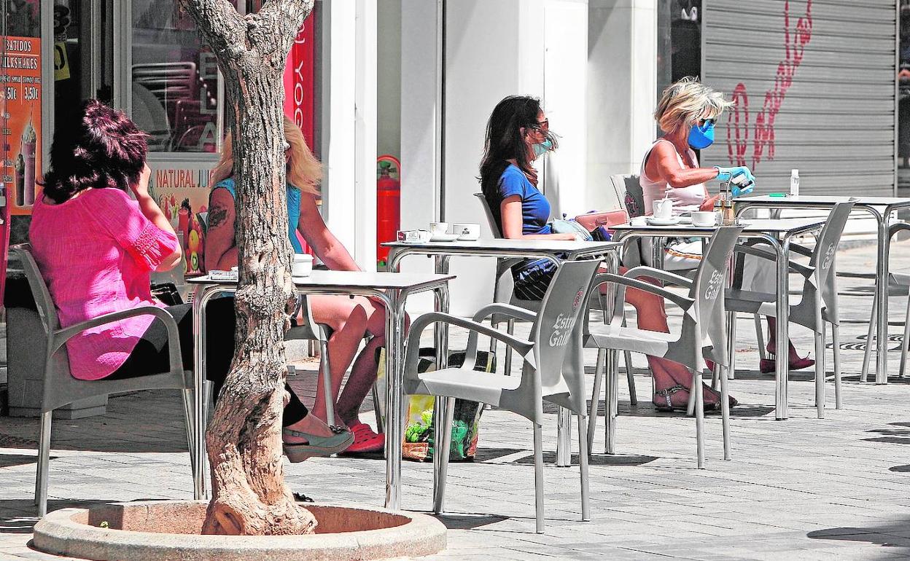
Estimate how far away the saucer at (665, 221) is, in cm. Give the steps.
Endpoints: (645, 220), (680, 220)
True size ≈ 18.3 cm
Size in the image = 680 - 645 = 35 px
Focal length ≈ 3060 px
Depth = focal length · true size / size in the image = 3060 · 18.3 / 35 = 1599.9 cm
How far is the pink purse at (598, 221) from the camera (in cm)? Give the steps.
Endpoints: (575, 221), (628, 214)
True size ≈ 34.2 cm
Size in the image = √((628 - 575)² + (221 - 214)²) = 53 px
Depth = focal length · true size / size in the image = 3060 · 34.2 / 53 = 1974.6 cm
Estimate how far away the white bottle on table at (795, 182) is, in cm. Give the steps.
Endpoints: (795, 168), (794, 196)
True size ≈ 19.2 cm
Size in the image = √((795 - 794)² + (196 - 168)²) = 28 px
Depth = focal length · true size / size in the image = 3060 · 19.2 / 28 = 2098.3 cm
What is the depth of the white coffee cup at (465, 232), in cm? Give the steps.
Endpoints: (453, 232), (480, 232)
True size ≈ 12.8 cm
Size in the image = 480 - 453 = 27 px
Depth = focal length · true size / size in the image = 3060 · 12.8 / 27 = 1450.7 cm
